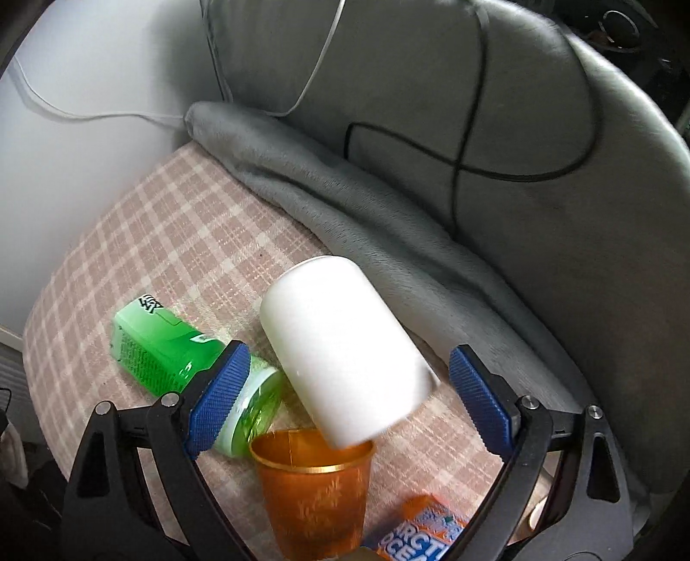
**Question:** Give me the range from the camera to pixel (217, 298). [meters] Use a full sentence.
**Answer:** Pixel (217, 298) lies at roughly 0.197 metres from the camera.

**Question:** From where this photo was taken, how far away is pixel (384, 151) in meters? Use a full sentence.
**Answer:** The distance from the camera to pixel (384, 151) is 0.166 metres.

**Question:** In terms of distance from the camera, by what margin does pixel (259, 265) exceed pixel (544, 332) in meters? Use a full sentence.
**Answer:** The offset in depth of pixel (259, 265) relative to pixel (544, 332) is 0.069 metres.

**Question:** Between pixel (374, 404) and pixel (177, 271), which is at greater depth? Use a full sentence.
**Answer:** Of pixel (374, 404) and pixel (177, 271), the one with the larger depth is pixel (177, 271).

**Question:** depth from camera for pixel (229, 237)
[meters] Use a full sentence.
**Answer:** In camera coordinates, pixel (229, 237) has a depth of 0.221 metres.

